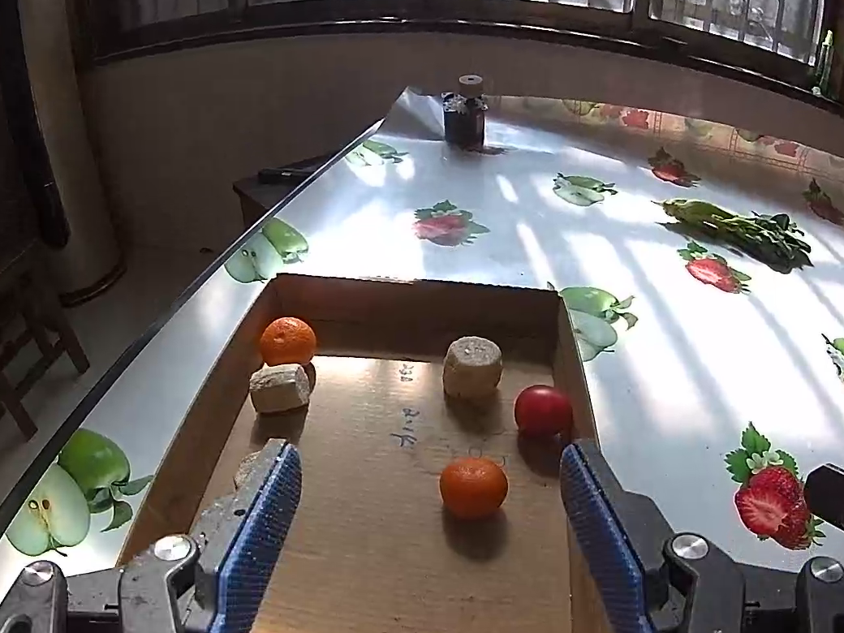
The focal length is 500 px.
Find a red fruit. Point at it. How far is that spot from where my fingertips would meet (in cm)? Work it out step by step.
Where the fingertips would meet: at (430, 445), depth ≈ 13.1 cm
Red fruit: at (544, 411), depth ≈ 25.8 cm
Ahead = object depth - fingertip depth = 25.8 - 13.1 = 12.7 cm
Right of the fingertips ≈ 6.0 cm
Down from the fingertips ≈ 1.6 cm
Straight-line distance = sqrt(ahead^2 + right^2 + down^2) = sqrt(12.7^2 + 6.0^2 + 1.6^2) = 14.1 cm
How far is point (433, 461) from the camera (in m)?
0.26
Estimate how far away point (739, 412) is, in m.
0.28
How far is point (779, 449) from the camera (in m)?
0.26
